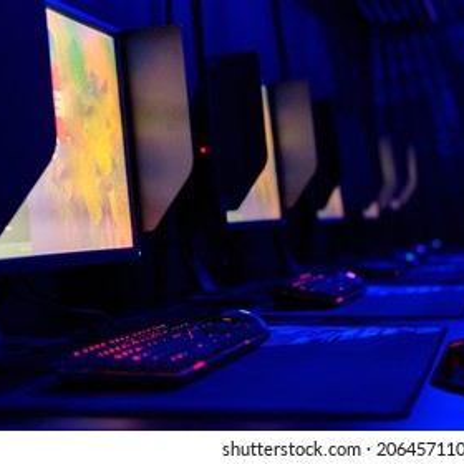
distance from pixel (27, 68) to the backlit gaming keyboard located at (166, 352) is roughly 0.50 meters
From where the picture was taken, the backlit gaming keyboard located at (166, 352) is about 1.77 meters away.
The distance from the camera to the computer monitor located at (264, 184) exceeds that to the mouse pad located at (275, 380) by 1.54 meters.
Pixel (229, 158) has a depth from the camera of 2.81 meters.
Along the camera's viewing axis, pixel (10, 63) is 1.87 meters out.
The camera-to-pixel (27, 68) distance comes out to 1.91 meters.
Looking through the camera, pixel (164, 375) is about 1.68 meters away.
